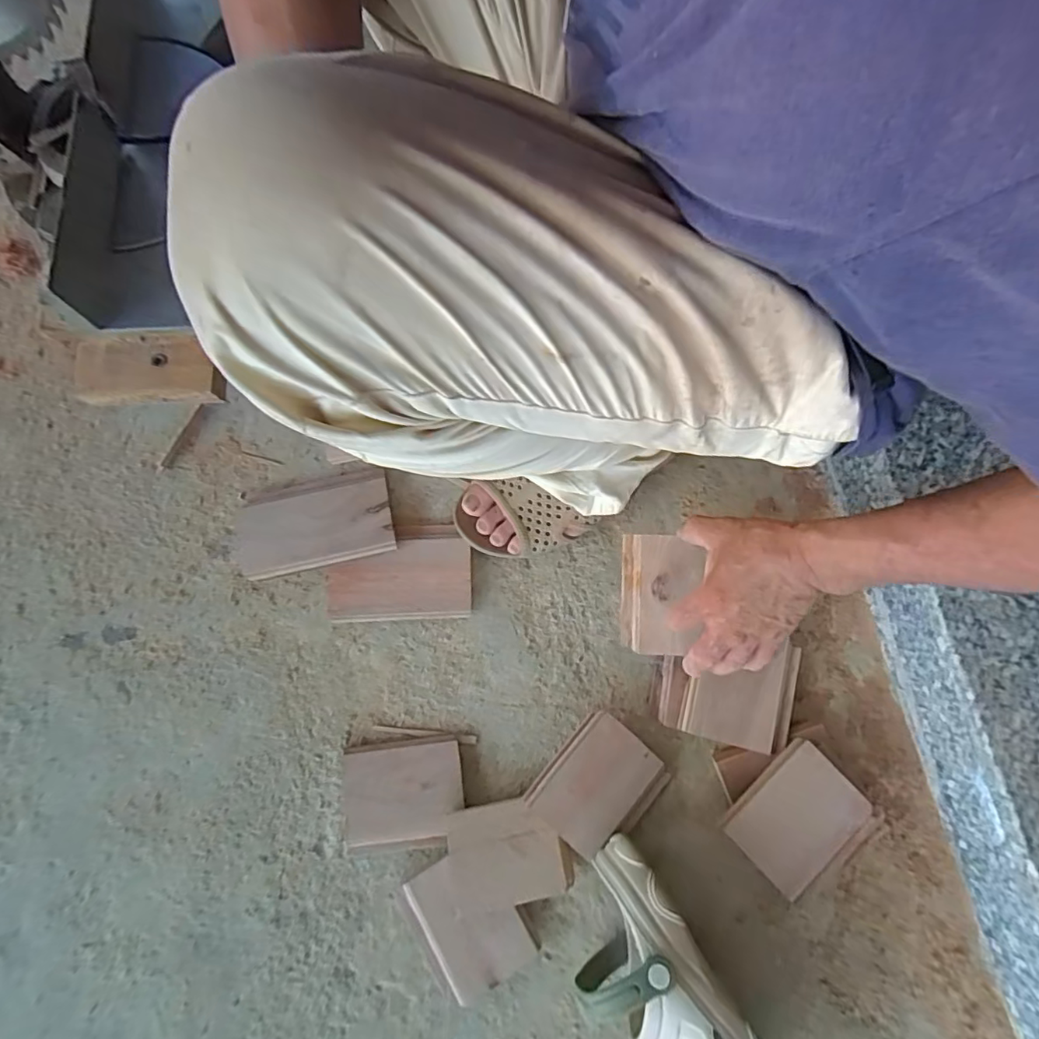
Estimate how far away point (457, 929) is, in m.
0.503
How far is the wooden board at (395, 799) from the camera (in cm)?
54.0
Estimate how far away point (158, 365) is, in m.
0.533
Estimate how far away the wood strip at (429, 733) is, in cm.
55.9
